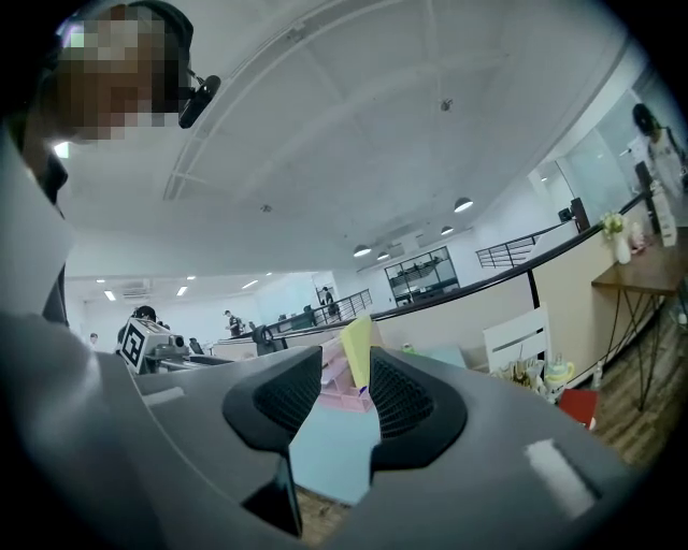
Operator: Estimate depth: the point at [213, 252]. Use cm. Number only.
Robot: 268
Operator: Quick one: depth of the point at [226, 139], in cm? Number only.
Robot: 157
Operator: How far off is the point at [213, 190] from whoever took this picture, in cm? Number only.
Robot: 220
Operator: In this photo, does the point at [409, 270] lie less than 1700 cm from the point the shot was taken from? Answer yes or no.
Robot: Yes
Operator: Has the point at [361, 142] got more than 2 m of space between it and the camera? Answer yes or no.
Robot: Yes
